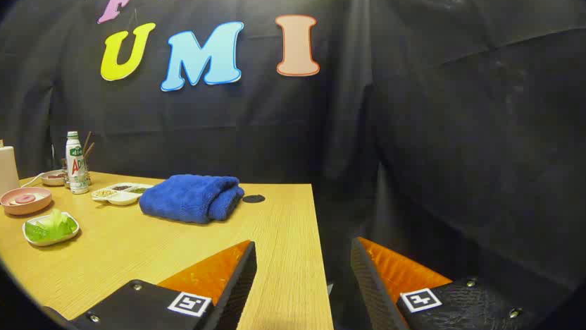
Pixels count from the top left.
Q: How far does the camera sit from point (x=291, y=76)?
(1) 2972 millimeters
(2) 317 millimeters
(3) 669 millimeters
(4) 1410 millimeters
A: (3) 669 millimeters
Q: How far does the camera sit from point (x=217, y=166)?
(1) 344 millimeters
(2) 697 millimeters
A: (2) 697 millimeters
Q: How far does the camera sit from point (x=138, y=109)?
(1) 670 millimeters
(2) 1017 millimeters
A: (1) 670 millimeters
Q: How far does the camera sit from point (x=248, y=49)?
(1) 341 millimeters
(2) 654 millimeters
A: (2) 654 millimeters
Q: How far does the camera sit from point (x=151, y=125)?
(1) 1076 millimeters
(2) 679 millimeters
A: (2) 679 millimeters
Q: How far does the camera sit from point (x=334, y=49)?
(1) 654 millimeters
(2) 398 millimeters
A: (1) 654 millimeters
